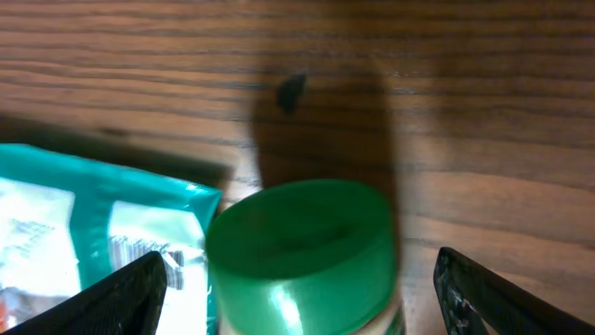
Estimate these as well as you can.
end effector tip to the green lid distance: 0.7 centimeters
